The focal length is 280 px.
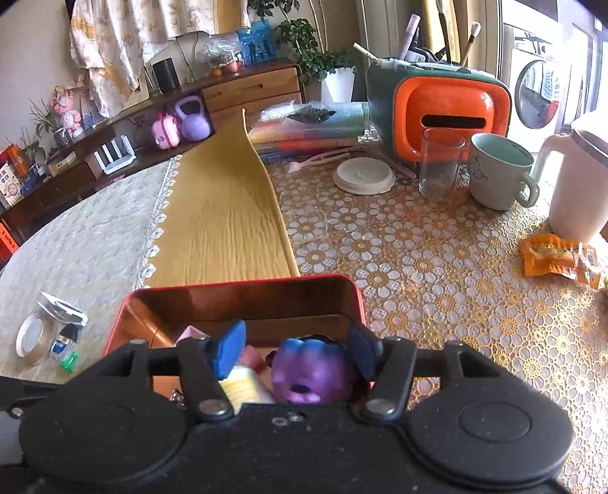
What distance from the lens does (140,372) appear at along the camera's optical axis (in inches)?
2.63

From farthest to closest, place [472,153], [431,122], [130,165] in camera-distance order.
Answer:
[130,165] → [431,122] → [472,153]

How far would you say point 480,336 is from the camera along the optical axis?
0.198 meters

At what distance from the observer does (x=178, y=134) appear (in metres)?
1.416

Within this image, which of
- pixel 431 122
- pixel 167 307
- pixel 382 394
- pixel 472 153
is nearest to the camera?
pixel 382 394

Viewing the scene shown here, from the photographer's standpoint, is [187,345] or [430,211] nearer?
[187,345]

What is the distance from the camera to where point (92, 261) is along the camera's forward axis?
1.140ft

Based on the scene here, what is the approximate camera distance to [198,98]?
1290 mm

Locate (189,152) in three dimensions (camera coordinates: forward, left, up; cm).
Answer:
(52.1, 22.5, 22.0)

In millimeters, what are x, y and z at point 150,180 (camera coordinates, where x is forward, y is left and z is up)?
(482, 288, 155)

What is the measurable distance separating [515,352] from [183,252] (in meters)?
0.365

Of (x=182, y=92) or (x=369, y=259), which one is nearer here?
(x=369, y=259)

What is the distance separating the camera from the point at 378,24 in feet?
3.402

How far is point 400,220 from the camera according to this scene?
12.09 inches

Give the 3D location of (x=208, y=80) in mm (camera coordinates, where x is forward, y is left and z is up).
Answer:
(1314, 515, 1020)

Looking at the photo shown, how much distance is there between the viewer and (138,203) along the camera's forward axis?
42.9 centimetres

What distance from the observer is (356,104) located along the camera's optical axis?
440mm

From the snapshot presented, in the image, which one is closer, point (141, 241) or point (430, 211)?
point (430, 211)

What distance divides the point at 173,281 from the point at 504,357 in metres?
0.336

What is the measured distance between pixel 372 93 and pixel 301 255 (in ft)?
0.916

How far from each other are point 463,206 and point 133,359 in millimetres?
360

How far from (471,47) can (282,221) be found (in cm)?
142.8

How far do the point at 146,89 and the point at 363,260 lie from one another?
1.803m
